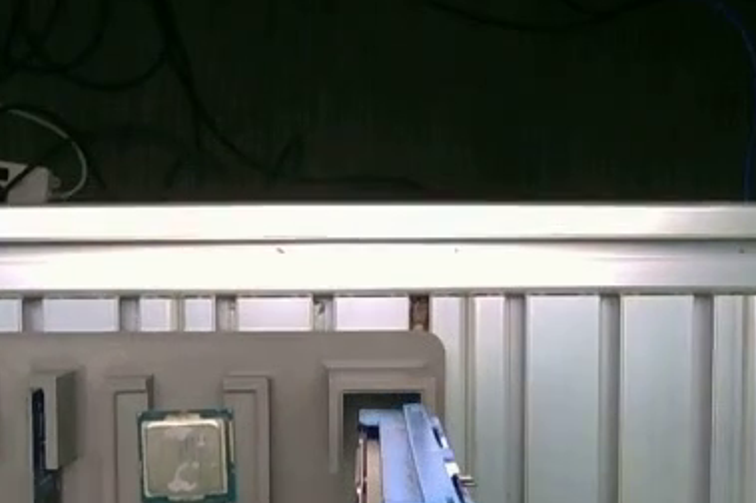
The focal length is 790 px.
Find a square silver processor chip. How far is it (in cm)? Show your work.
Pixel: (184, 458)
Endpoints: (140, 459), (232, 456)
Size in pixels = √((232 - 140)² + (459 - 456)²) = 92 px
Physical size ≈ 3.6 cm
Depth = focal length × physical size / size in pixels = 790 × 3.6 / 92 = 30.9 cm
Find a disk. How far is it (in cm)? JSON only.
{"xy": [409, 476], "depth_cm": 18.5}
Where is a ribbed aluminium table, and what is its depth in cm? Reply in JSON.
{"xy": [719, 468], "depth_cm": 33.5}
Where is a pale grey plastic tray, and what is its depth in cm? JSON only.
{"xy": [122, 368], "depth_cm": 31.4}
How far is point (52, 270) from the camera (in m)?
0.323
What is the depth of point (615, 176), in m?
1.179
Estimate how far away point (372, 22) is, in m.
1.156
